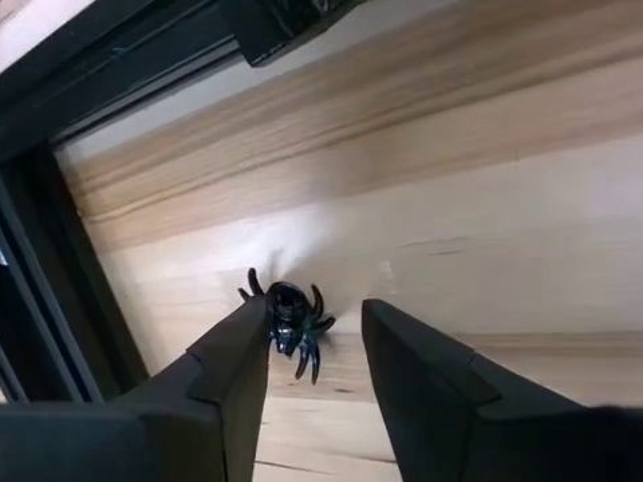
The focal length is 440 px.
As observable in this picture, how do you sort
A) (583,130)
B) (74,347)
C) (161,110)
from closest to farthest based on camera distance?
(583,130)
(161,110)
(74,347)

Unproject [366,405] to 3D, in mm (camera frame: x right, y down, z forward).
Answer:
(10, 39, 103)

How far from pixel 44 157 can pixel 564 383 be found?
0.13 metres

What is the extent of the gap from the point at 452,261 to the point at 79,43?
9.0 centimetres

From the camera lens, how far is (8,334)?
0.475 feet

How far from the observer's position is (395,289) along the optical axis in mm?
88

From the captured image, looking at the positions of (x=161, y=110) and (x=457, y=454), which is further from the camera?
(x=161, y=110)

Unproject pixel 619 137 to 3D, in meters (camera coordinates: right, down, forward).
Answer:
(0.042, -0.015, 0.064)

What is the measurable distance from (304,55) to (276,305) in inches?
2.11

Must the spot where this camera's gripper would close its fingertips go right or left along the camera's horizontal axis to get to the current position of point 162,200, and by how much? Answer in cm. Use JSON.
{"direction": "left", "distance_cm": 3.9}

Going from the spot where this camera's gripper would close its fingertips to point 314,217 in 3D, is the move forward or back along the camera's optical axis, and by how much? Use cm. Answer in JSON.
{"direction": "back", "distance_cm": 2.2}

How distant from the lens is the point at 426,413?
0.248 feet

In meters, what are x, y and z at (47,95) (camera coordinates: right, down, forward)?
(-0.067, -0.036, 0.101)

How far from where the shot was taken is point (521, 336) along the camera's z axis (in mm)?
82

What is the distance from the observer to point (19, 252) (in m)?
0.12

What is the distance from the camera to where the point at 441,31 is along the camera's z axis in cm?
6.7

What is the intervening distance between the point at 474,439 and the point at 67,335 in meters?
0.12

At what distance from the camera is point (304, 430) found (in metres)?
0.12

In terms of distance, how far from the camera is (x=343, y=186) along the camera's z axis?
0.08 m

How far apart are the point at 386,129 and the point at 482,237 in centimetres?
2.5

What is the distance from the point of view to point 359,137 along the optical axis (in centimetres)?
7.8

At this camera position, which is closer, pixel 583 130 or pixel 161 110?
pixel 583 130

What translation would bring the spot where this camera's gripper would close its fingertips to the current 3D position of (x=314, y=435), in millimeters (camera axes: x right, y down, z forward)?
(-3, 32, 5)

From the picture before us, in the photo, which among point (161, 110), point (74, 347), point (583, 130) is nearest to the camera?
point (583, 130)

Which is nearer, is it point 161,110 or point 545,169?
point 545,169

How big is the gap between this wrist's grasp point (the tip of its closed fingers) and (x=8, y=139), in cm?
9.8
